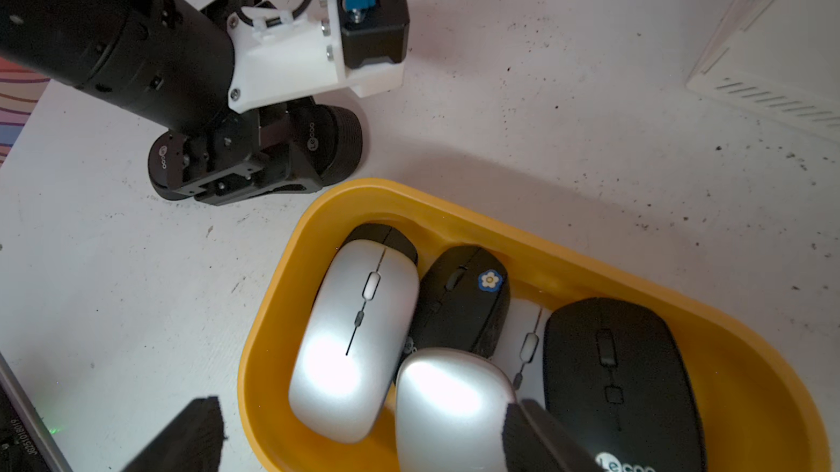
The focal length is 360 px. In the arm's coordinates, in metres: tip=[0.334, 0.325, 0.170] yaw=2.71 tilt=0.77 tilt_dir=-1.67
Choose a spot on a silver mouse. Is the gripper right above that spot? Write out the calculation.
Silver mouse: pixel (452, 429)
Going straight down, the gripper lands at: (426, 372)
Error right in the image: about 0.010 m
Error up in the image: about -0.023 m
Image right, in the arm's axes = (cos(yaw), sin(yaw)) = (cos(2.71), sin(2.71)) = (-0.908, 0.418)
Image up, in the arm's axes = (-sin(yaw), cos(yaw)) = (-0.418, -0.908)
Move = error right * image right + error up * image up = 0.010 * (-0.908, 0.418) + (-0.023) * (-0.418, -0.908) = (0.001, 0.025) m
Goal = tip + move = (0.334, 0.325) + (0.001, 0.025) = (0.335, 0.350) m
Length of the move = sqrt(0.001^2 + 0.025^2) = 0.025 m
Lined up (within 0.02 m)? 0.025 >= 0.02, so no
